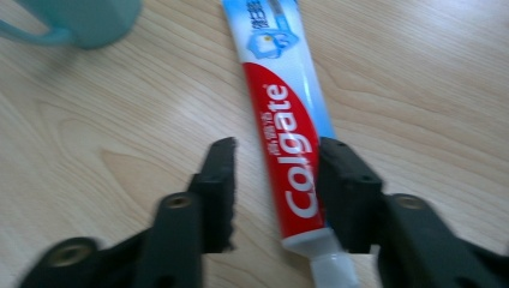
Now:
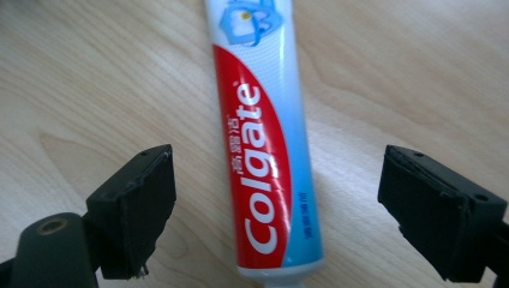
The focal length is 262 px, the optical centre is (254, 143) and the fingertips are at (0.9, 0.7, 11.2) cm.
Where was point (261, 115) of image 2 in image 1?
[289, 106]
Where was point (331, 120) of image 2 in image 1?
[352, 117]
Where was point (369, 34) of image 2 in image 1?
[373, 46]
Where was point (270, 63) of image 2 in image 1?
[292, 68]
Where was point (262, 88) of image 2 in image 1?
[288, 86]
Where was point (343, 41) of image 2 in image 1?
[352, 54]
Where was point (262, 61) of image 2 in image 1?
[285, 68]
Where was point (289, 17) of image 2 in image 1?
[303, 37]
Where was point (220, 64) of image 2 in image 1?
[249, 74]
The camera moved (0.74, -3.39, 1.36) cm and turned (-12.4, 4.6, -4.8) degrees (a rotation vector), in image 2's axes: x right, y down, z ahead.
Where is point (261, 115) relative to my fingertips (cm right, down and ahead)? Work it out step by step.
Match in image 1: (289, 106)
Lens distortion: small
With the camera's turn undone = (289, 106) rotated by (12.4, -4.6, 4.8) degrees = (275, 48)
Shift in y = 48 - 115 = -67 px
Pixels from centre = 48 - 143 = -95 px
Depth = (focal length * move down - pixels from centre * move ahead) / shift = (262 * (-3.39) - (-95) * 1.36) / (-67) = (-888.18 - (-129.2)) / (-67) = -758.98 / (-67) = 11.3 cm
Right of the camera = (x - centre x) * depth / focal length = (261 - 254) * 11.3 / 262 = 0.3 cm
Down from the camera = (y - centre y) * depth / focal length = (115 - 143) * 11.3 / 262 = -1.2 cm
From the fingertips = (right, down, depth) - fingertips = (0.3, -1.2, 11.3) - (0.9, 0.7, 11.2) = (-0.6, -1.9, 0.1) cm
Between the fingers? maybe
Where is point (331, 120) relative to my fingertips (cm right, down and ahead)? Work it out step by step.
Match in image 1: (352, 117)
Lens distortion: small
With the camera's turn undone = (352, 117) rotated by (12.4, -4.6, 4.8) degrees = (336, 67)
Shift in y = 67 - 120 = -53 px
Pixels from centre = 67 - 143 = -76 px
Depth = (focal length * move down - pixels from centre * move ahead) / shift = (262 * (-3.39) - (-76) * 1.36) / (-53) = (-888.18 - (-103.36)) / (-53) = -784.82 / (-53) = 14.8 cm
Right of the camera = (x - centre x) * depth / focal length = (331 - 254) * 14.8 / 262 = 4.3 cm
Down from the camera = (y - centre y) * depth / focal length = (120 - 143) * 14.8 / 262 = -1.3 cm
From the fingertips = (right, down, depth) - fingertips = (4.3, -1.3, 14.8) - (0.9, 0.7, 11.2) = (3.4, -2.0, 3.6) cm
Between the fingers? no
